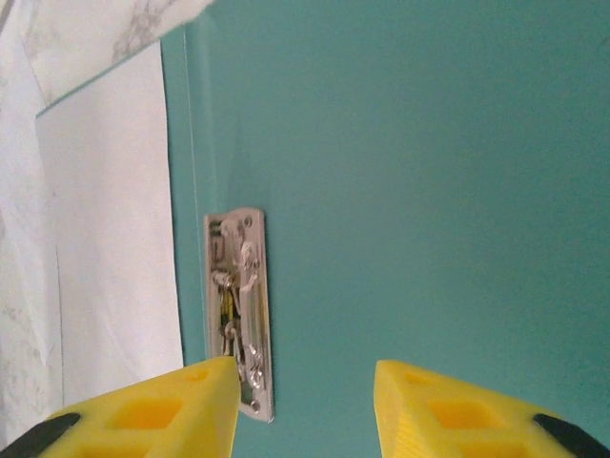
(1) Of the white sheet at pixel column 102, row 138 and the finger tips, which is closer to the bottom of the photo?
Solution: The finger tips are closer to the bottom edge than the white sheet at pixel column 102, row 138.
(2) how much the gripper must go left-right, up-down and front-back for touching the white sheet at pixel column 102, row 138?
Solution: It needs 15.5 centimetres to the left, 1.9 centimetres up and 21.1 centimetres forward.
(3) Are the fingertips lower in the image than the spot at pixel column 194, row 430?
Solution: No.
